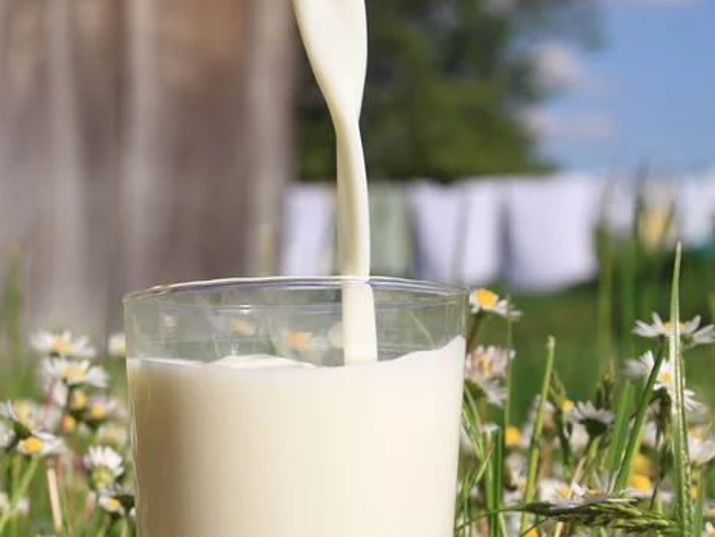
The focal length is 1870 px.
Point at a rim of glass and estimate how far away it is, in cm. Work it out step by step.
Position in the image: (304, 282)
Opposite edges: (124, 298), (468, 289)
Span in pixels = sqrt((468 - 124)**2 + (298 - 289)**2) = 344 px
Real span ~ 7.6 cm
Distance from the camera = focal length * real span / span in pixels = 1870 * 7.6 / 344 = 41.3 cm
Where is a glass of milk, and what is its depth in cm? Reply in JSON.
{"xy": [304, 488], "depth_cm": 39.8}
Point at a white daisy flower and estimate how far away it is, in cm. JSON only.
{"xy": [685, 331], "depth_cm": 46.9}
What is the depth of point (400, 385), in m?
0.403
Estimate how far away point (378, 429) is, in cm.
40.0
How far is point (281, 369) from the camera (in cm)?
39.8
